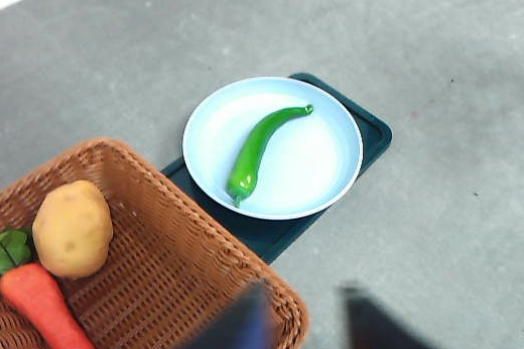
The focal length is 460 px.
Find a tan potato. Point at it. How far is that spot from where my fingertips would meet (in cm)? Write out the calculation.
Where the fingertips would meet: pixel (304, 295), depth ~ 13.3 cm
Tan potato: pixel (72, 227), depth ~ 39.6 cm
Ahead = object depth - fingertip depth = 39.6 - 13.3 = 26.3 cm
Right of the fingertips ~ -20.0 cm
Down from the fingertips ~ -0.6 cm
Distance = sqrt(ahead**2 + right**2 + down**2) = sqrt(26.3**2 + (-20.0)**2 + (-0.6)**2) = 33.0 cm
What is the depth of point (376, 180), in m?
0.532
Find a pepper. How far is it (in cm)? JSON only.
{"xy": [259, 146], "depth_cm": 51.9}
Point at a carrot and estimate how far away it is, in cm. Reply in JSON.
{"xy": [50, 309], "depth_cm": 38.2}
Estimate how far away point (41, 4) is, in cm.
64.7
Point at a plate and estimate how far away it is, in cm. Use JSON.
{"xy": [317, 162], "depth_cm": 53.7}
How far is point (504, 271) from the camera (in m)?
0.481
